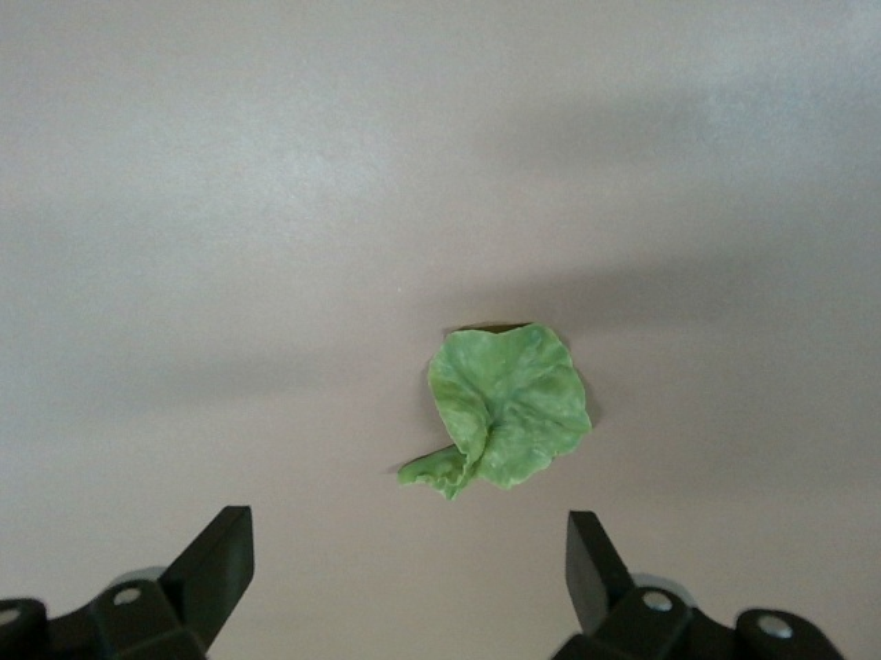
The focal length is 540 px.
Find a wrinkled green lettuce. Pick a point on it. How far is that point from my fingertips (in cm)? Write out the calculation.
Where the fingertips would meet: pixel (411, 537), depth: about 16.4 cm
Wrinkled green lettuce: pixel (505, 388), depth: about 33.8 cm
Forward = object depth - fingertip depth = 33.8 - 16.4 = 17.4 cm
Right of the fingertips: about 4.9 cm
Down from the fingertips: about -2.9 cm
Distance = sqrt(forward^2 + right^2 + down^2) = sqrt(17.4^2 + 4.9^2 + (-2.9)^2) = 18.3 cm
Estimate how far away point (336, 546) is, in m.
0.399
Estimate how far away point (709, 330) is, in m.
0.329
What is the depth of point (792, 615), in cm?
9.8
